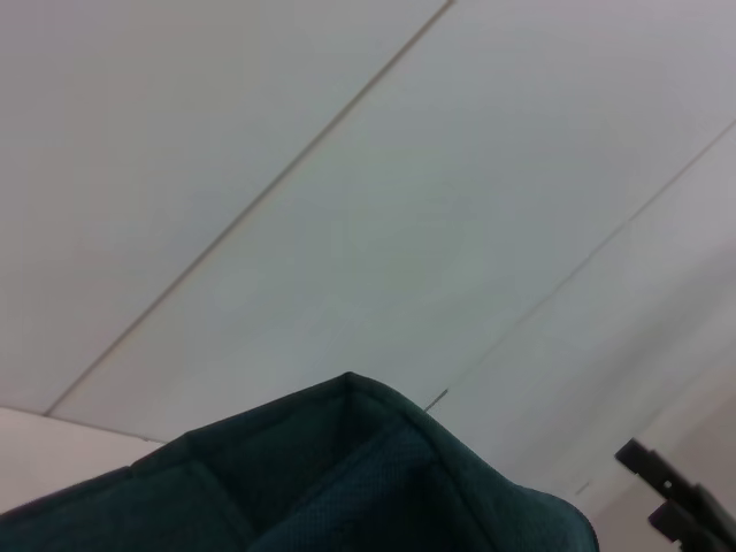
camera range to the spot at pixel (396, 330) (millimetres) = 587
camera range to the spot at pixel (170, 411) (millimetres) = 496
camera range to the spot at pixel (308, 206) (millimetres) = 431
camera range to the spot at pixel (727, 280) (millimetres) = 974
